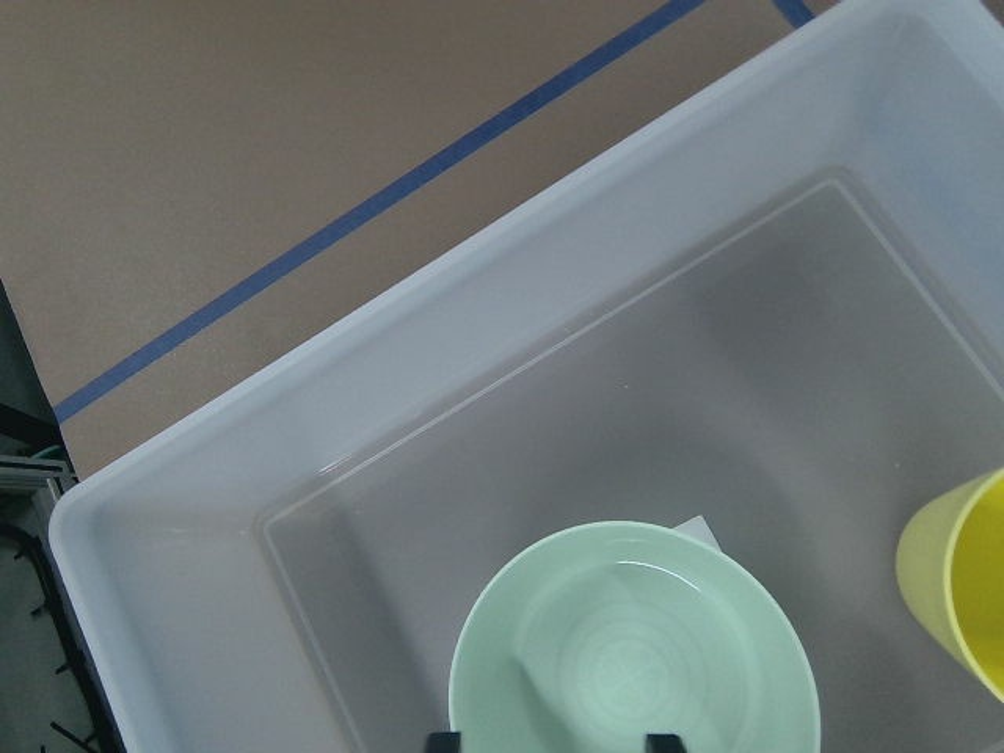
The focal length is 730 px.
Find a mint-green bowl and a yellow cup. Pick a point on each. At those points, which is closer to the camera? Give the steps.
Mint-green bowl: at (618, 631), depth ≈ 28.1 cm
Yellow cup: at (949, 556), depth ≈ 19.2 cm
Depths: 19.2 < 28.1
Closer to the camera: yellow cup
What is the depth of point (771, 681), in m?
0.25
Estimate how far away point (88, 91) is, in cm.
39.3
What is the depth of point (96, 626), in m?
0.22
